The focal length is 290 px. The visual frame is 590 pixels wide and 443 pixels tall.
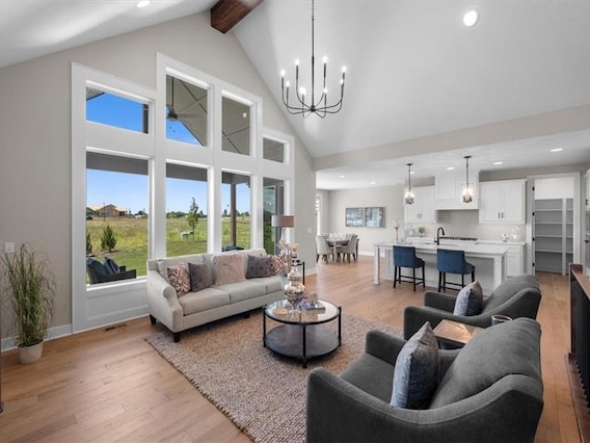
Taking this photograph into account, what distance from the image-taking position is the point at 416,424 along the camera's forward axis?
43.9 inches

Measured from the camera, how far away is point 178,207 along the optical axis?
4.69m

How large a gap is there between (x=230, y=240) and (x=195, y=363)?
2949mm

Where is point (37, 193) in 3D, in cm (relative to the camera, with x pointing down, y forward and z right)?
(-31, 323, -294)

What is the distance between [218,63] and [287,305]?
4.31m

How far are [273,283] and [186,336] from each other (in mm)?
1437

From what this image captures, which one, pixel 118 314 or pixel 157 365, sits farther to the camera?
pixel 118 314

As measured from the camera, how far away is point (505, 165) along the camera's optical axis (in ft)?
22.8

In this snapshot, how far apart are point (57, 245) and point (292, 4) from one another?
4.63 m

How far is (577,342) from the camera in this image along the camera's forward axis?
2736mm

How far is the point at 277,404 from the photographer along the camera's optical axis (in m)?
2.19

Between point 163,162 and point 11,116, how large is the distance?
167 centimetres

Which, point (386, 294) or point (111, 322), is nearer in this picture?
point (111, 322)

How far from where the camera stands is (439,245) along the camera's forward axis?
19.1 feet

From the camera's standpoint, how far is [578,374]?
2612 millimetres

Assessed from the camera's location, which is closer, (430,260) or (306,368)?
(306,368)

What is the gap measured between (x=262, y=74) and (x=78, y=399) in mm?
5680

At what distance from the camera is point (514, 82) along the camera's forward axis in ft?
13.3

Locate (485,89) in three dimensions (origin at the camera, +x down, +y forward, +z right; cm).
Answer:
(-190, 426, 275)

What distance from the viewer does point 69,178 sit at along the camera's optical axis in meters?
3.45

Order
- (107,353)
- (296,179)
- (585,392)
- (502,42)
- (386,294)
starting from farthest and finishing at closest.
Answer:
(296,179)
(386,294)
(502,42)
(107,353)
(585,392)

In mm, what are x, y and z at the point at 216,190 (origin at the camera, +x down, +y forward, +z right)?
(-532, 5012, -1375)

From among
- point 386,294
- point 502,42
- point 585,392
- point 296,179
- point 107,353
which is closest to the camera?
point 585,392
